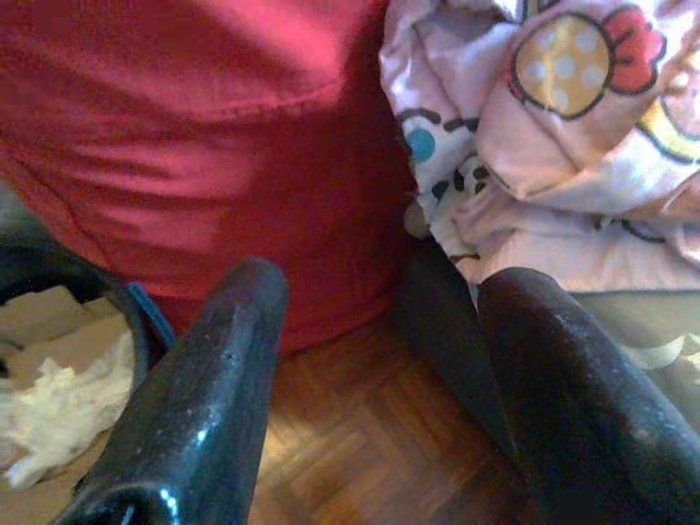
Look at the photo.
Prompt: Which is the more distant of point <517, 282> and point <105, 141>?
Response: point <105, 141>

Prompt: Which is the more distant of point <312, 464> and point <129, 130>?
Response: point <312, 464>

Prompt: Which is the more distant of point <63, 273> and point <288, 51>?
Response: point <63, 273>

